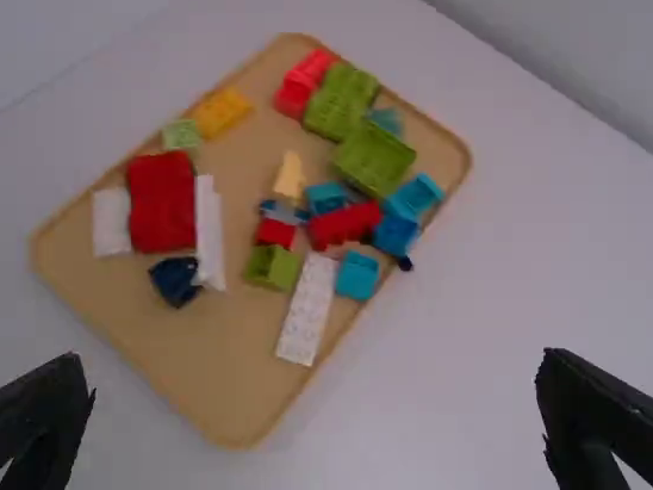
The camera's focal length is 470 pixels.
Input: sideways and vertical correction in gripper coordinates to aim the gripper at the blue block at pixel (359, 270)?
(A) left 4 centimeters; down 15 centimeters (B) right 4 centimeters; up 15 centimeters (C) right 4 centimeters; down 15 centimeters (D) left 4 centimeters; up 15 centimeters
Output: (C) right 4 centimeters; down 15 centimeters
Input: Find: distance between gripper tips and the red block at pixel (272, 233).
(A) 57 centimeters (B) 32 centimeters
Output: (B) 32 centimeters
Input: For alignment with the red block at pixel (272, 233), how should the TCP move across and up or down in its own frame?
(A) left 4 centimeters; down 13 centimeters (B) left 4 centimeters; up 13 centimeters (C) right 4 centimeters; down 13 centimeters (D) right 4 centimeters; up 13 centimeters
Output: (A) left 4 centimeters; down 13 centimeters
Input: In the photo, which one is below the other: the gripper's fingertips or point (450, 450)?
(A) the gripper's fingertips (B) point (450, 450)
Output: (B) point (450, 450)
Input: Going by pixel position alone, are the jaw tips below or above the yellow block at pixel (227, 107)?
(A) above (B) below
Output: (B) below
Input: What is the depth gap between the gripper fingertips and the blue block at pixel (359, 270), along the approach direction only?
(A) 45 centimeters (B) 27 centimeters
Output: (B) 27 centimeters
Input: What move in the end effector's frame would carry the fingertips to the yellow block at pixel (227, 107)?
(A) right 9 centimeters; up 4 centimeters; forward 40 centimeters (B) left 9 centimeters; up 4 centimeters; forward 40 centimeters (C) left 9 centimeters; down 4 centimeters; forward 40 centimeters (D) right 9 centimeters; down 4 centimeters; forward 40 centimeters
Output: (C) left 9 centimeters; down 4 centimeters; forward 40 centimeters
